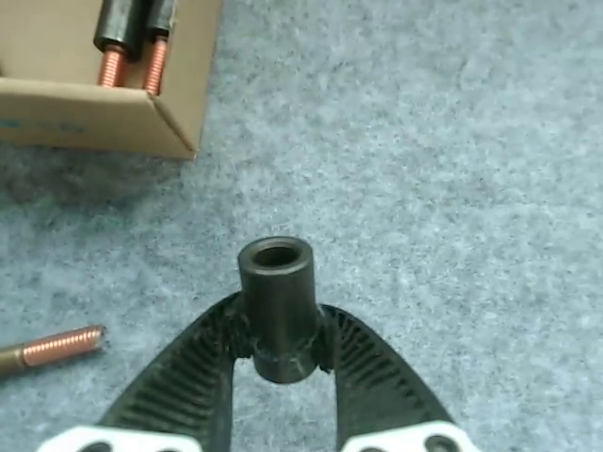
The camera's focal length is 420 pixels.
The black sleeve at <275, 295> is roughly 0.02 m across.
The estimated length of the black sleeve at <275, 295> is 0.04 m.
